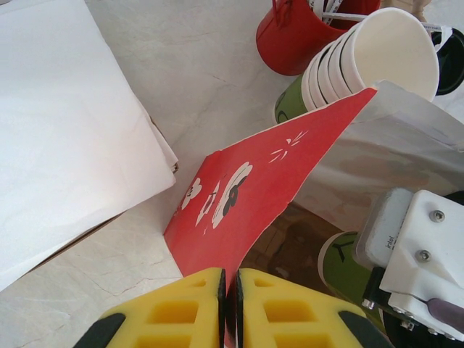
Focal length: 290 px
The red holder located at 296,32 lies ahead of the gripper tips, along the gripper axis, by 27 centimeters.
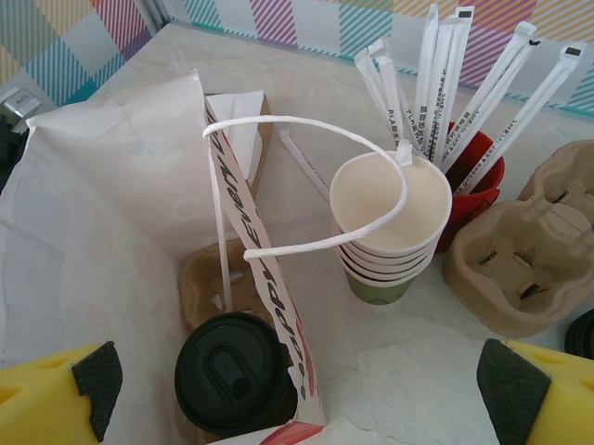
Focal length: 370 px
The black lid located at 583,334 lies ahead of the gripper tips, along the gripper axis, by 18 centimeters.
